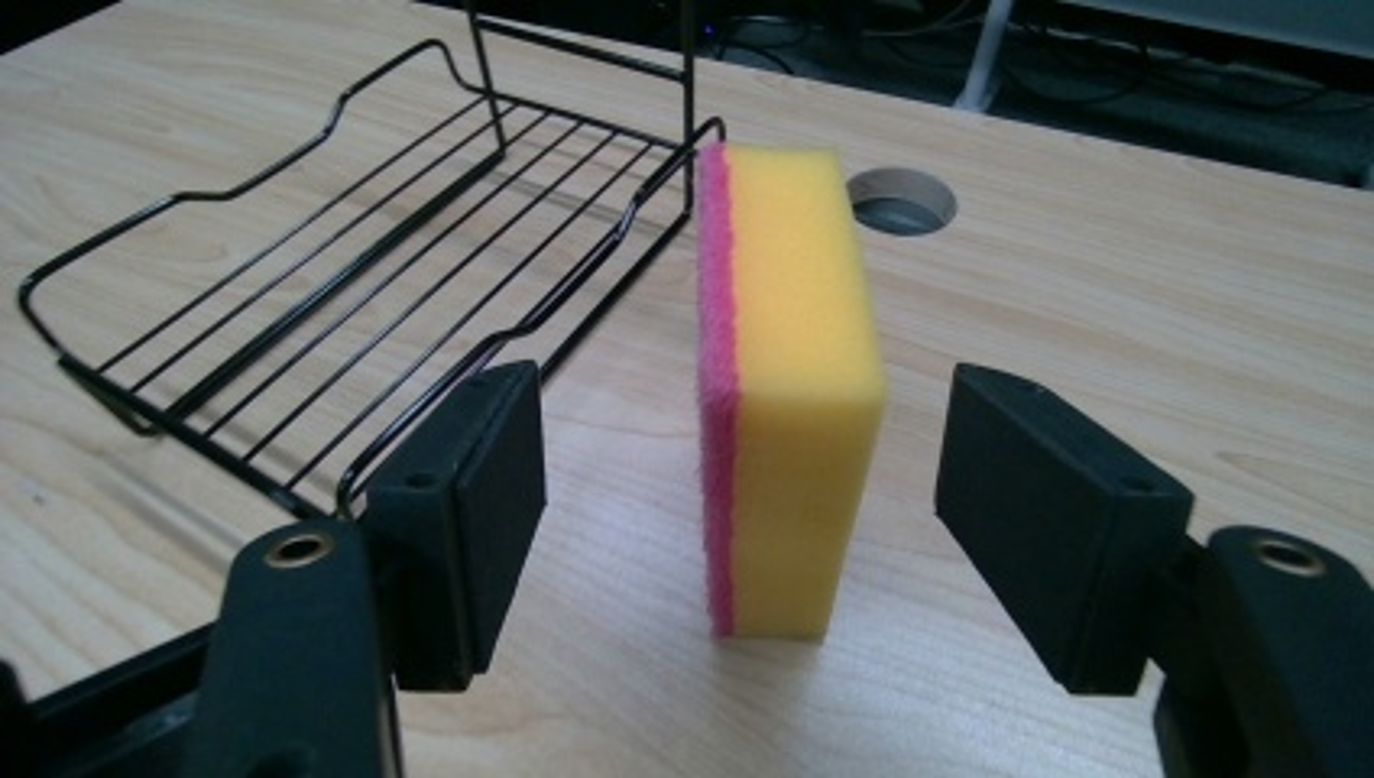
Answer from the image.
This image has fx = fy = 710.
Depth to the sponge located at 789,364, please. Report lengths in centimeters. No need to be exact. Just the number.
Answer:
11
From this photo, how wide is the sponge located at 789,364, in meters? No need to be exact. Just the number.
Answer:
0.03
